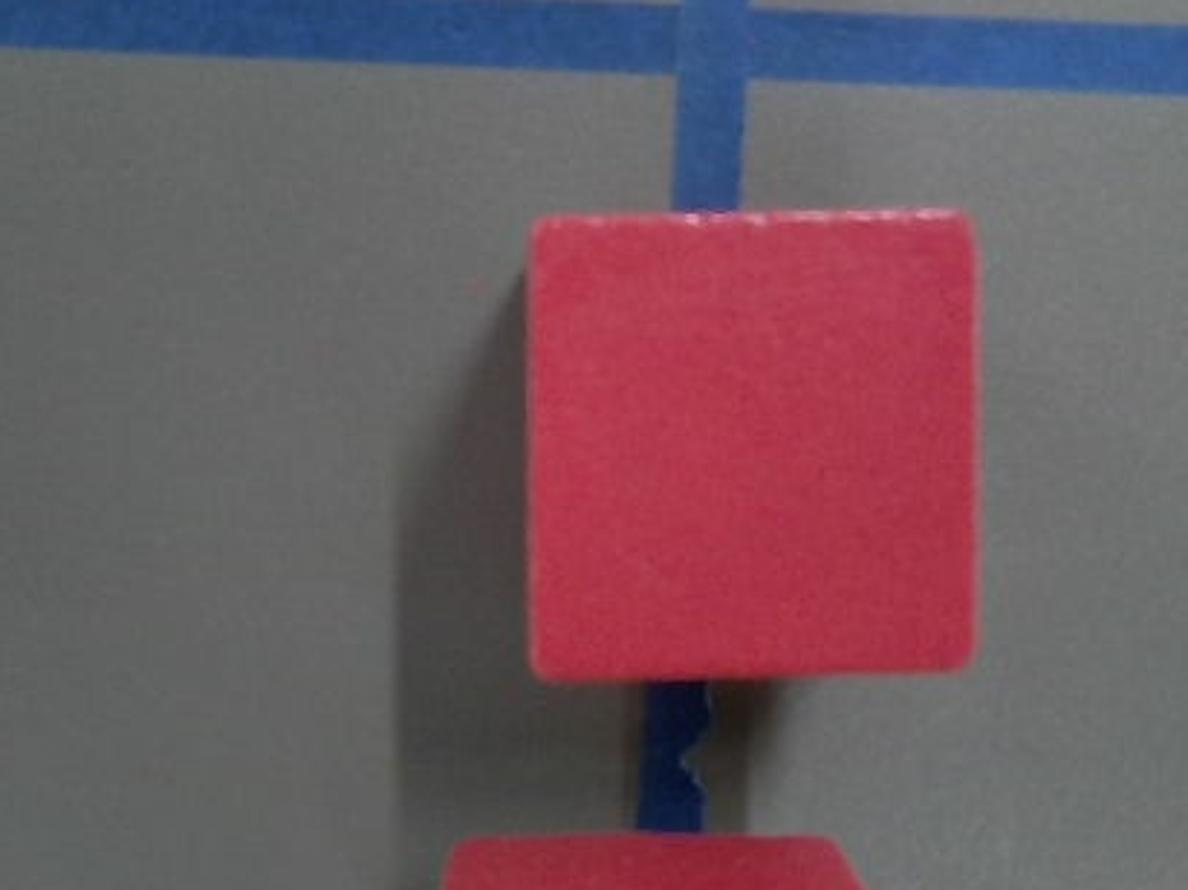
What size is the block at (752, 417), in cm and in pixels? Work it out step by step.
Physical size ≈ 5.0 cm
Edge pixels: (752, 215), (752, 674)
Size in the image = 674 - 215 = 459 px
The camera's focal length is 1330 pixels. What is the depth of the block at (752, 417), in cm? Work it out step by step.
Distance = focal length * physical size / size in the image = 1330 * 5.0 / 459 = 14.5 cm
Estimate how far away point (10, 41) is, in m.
0.193
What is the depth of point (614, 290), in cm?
14.6
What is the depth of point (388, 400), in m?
0.195
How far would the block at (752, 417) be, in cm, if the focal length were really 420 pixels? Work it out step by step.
Distance = focal length * physical size / size in the image = 420 * 5.0 / 459 = 4.6 cm
